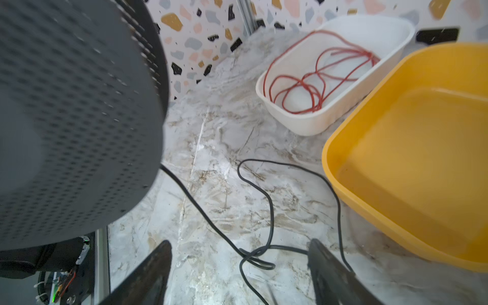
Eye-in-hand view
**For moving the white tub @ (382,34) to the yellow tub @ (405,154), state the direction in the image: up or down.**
down

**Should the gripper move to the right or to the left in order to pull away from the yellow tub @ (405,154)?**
left

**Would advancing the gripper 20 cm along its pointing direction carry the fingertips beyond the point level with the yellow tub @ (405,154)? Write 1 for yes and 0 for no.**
1

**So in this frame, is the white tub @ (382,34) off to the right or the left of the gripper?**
right

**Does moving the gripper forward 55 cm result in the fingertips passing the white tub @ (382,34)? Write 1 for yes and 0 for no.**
1

